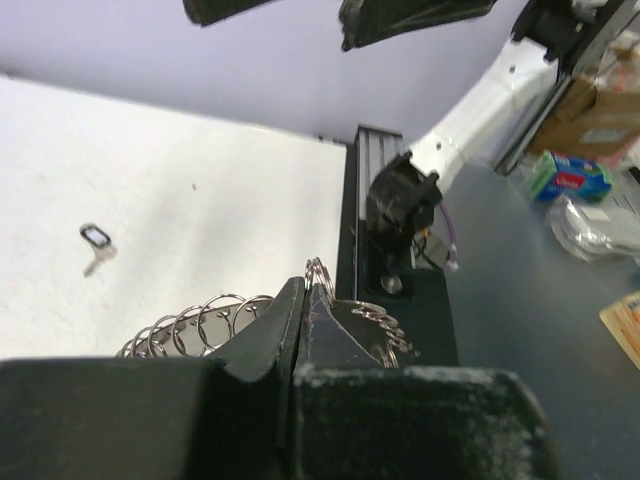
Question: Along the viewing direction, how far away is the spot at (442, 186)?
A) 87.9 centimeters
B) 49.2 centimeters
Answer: B

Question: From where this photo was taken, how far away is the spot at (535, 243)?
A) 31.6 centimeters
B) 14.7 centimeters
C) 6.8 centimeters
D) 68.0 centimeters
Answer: D

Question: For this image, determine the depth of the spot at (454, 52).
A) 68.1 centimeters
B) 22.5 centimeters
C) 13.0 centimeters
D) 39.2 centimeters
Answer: A

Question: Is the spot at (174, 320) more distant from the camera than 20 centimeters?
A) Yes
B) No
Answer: A

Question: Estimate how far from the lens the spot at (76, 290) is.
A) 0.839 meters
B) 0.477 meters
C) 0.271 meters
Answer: B

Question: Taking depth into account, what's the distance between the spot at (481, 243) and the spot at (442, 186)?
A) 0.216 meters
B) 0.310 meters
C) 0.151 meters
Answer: A

